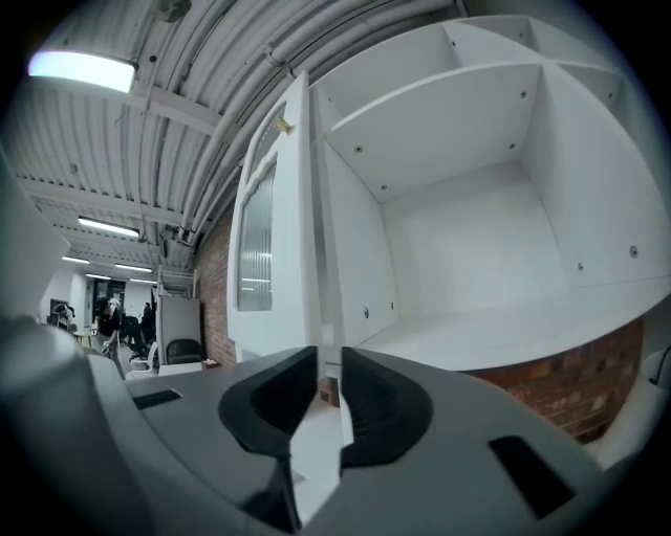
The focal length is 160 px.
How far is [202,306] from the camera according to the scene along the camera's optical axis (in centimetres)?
175.1

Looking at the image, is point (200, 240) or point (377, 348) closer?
point (377, 348)

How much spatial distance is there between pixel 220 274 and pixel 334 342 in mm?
1627

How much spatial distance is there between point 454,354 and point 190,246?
3.43m

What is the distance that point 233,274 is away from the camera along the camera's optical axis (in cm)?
30.6

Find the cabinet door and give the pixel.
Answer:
(266, 230)

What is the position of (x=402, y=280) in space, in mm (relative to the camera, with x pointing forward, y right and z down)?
(342, 151, 25)

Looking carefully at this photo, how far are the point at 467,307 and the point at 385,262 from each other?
0.634 feet

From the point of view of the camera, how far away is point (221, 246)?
4.744 ft

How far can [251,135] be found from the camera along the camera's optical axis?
0.89 m

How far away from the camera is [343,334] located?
15.6 cm

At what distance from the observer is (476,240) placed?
10.13 inches

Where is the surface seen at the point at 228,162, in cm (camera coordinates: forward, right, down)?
(102.7, -89.6, -89.2)

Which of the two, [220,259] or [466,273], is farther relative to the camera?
[220,259]

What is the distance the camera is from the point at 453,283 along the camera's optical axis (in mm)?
279

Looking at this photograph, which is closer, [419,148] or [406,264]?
[419,148]

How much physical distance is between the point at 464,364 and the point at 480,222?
0.31 m

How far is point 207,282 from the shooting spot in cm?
169.3
